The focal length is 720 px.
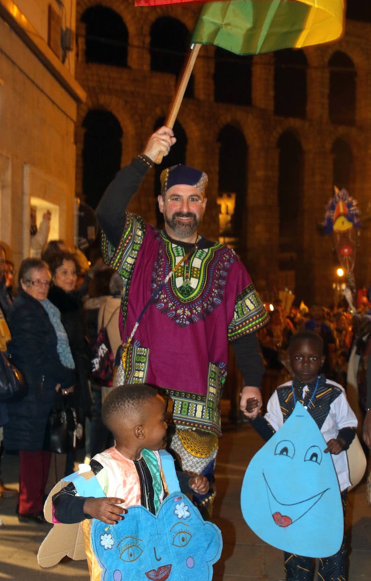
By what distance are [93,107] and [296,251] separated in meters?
11.1

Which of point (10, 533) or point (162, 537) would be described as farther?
point (10, 533)

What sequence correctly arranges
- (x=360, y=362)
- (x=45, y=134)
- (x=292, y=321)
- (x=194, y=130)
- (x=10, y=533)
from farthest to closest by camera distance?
(x=194, y=130)
(x=292, y=321)
(x=45, y=134)
(x=360, y=362)
(x=10, y=533)

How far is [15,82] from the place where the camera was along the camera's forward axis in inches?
386

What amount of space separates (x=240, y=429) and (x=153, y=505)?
7330 millimetres

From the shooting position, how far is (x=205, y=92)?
1148 inches

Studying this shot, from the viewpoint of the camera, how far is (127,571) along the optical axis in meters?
2.60

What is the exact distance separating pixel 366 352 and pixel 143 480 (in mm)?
4572

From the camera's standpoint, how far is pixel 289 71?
109 feet

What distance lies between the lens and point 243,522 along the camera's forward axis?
225 inches

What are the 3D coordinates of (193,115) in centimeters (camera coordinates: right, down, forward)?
(33, -700, 2905)

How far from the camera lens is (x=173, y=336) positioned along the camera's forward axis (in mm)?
3614

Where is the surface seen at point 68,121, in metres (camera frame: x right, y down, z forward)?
(-2.13, -3.09, 13.19)

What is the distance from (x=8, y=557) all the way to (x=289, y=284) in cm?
2764

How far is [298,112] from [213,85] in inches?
240

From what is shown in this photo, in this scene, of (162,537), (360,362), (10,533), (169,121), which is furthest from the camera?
(360,362)

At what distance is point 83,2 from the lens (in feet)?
83.4

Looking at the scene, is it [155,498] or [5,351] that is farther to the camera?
[5,351]

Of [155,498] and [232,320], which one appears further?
[232,320]

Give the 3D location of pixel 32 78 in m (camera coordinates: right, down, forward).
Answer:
(-2.24, -3.09, 10.58)

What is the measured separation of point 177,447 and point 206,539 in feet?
2.96

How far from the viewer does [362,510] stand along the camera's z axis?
242 inches

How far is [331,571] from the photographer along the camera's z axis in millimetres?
3945
